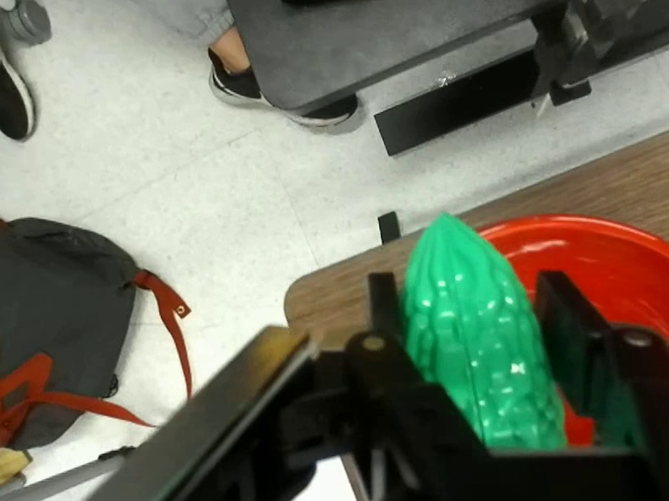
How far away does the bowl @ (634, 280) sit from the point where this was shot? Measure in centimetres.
Approximately 25.0 centimetres.
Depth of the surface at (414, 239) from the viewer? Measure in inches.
Approximately 12.1 inches.
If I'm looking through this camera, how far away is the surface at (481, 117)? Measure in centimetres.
Approximately 96.5 centimetres.
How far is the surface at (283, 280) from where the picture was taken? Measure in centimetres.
Approximately 105.7 centimetres.
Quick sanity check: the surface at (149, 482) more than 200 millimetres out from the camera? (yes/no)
No.
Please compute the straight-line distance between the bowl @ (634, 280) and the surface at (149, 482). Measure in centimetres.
Approximately 22.2 centimetres.
